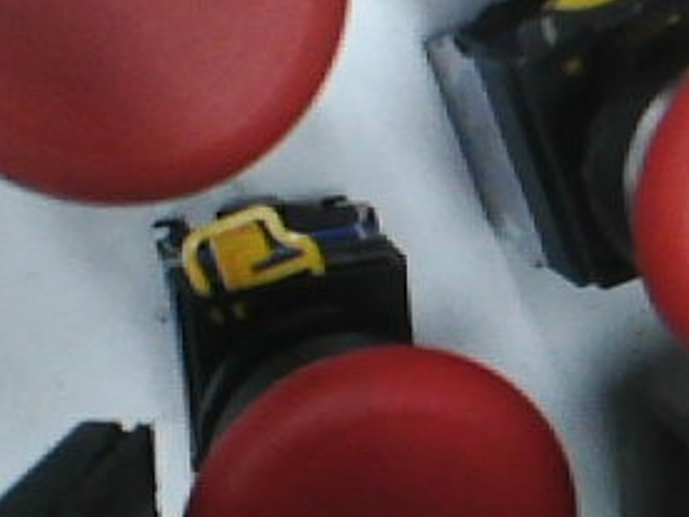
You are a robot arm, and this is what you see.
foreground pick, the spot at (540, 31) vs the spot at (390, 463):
the spot at (390, 463)
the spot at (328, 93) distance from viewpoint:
18 centimetres
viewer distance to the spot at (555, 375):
20 centimetres
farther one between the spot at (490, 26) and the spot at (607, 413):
the spot at (607, 413)
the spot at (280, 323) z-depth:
15 centimetres
